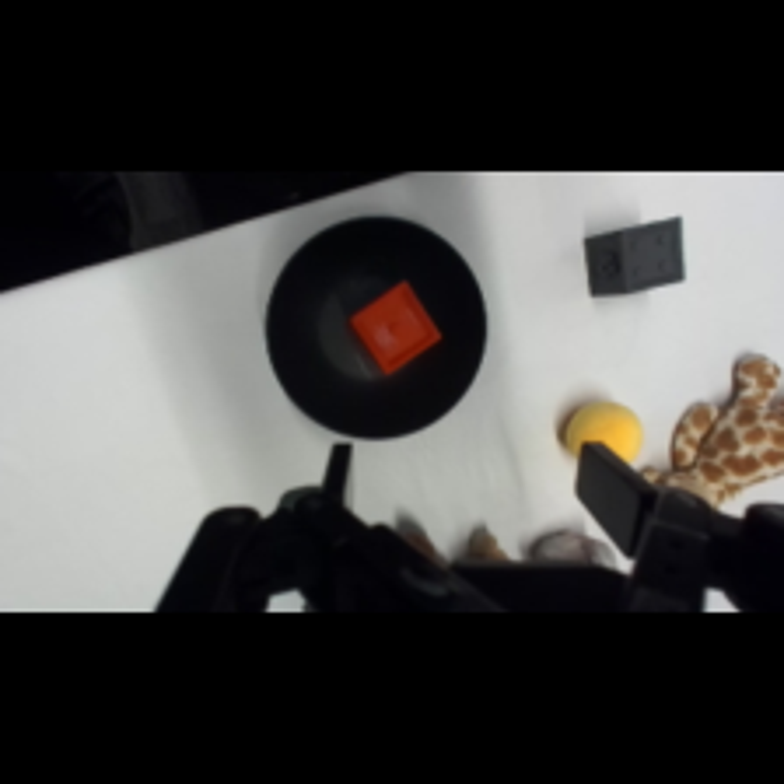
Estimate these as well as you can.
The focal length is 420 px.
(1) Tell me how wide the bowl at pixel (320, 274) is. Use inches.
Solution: Width-wise, the bowl at pixel (320, 274) comes in at 6.9 inches.
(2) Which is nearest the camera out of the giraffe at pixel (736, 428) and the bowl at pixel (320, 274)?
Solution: Between the giraffe at pixel (736, 428) and the bowl at pixel (320, 274), the one that comes first in depth is the bowl.
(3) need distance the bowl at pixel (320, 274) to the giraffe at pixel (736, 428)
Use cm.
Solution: distance from the bowl at pixel (320, 274) to the giraffe at pixel (736, 428) is roughly 43.3 centimetres
